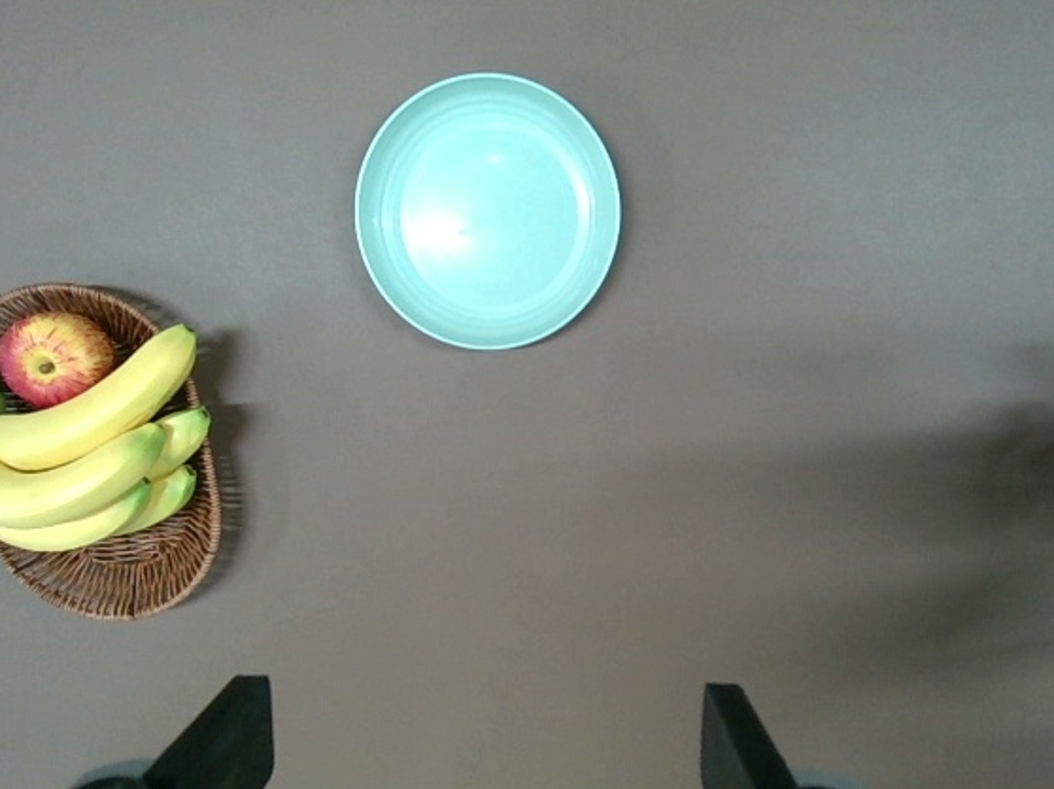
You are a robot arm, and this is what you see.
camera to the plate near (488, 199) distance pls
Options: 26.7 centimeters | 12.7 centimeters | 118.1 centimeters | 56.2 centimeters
56.2 centimeters
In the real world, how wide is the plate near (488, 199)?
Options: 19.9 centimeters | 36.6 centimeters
19.9 centimeters
